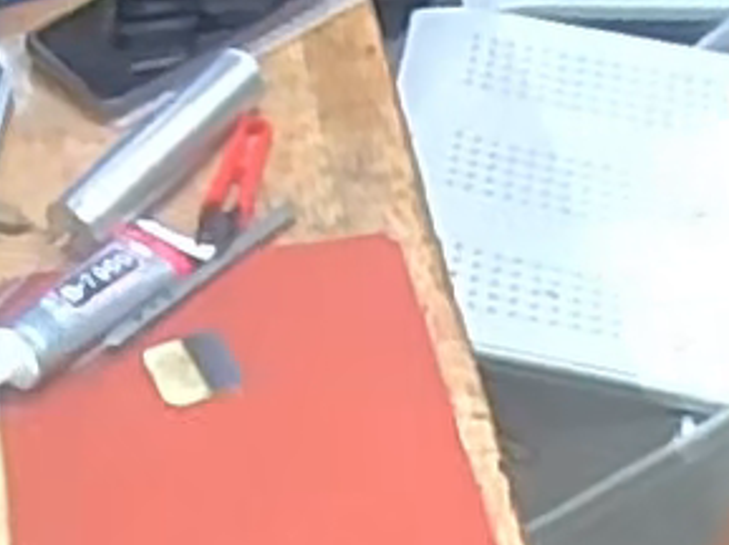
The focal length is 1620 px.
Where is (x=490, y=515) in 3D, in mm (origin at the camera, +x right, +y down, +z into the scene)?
(54, 104, 710)

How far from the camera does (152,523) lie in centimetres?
69.1

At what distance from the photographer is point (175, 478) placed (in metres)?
0.708

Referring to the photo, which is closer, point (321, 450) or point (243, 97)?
point (321, 450)

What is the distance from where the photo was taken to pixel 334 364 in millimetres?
753

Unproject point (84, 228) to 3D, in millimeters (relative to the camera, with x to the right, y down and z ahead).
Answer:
(-132, -21, 760)

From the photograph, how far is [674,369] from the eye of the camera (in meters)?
1.120

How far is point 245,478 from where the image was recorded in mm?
714

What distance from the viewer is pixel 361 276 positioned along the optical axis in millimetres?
784

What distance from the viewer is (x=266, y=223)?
2.602 feet

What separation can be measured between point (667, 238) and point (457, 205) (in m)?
0.156

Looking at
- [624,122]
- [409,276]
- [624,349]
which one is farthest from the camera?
[624,122]

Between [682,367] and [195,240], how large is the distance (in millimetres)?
462

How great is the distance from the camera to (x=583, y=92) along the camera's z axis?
1313mm

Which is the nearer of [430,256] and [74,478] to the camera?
[74,478]

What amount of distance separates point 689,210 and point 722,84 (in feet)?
0.477

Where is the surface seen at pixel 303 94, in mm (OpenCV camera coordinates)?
(-32, -95, 865)

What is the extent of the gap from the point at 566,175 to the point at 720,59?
0.639 feet

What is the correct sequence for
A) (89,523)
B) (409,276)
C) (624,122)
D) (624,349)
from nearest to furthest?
(89,523) < (409,276) < (624,349) < (624,122)

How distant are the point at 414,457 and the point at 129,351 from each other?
13.7 centimetres

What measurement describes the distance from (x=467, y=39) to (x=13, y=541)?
752 mm

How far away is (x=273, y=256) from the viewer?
2.549ft

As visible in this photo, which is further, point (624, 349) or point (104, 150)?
point (624, 349)
